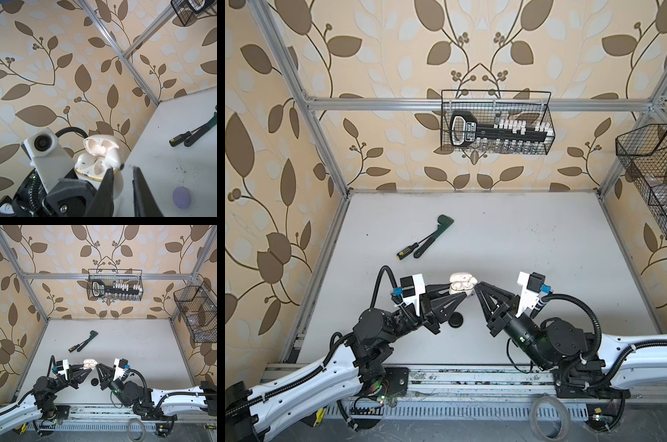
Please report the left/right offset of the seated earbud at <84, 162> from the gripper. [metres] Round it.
left by 0.04

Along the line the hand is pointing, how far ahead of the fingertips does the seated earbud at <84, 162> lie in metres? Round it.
0.02

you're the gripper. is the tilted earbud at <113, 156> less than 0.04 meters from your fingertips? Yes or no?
yes

